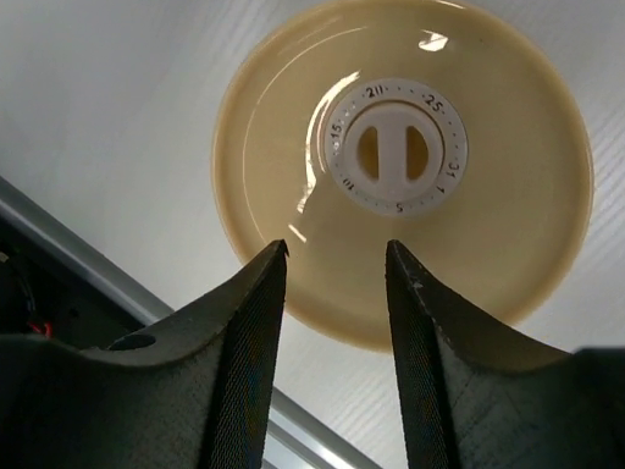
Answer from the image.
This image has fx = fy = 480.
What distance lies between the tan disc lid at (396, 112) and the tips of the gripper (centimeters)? 4.6
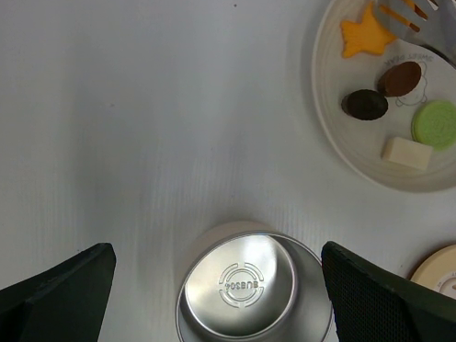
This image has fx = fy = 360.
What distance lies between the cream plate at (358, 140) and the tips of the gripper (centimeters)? 21.5
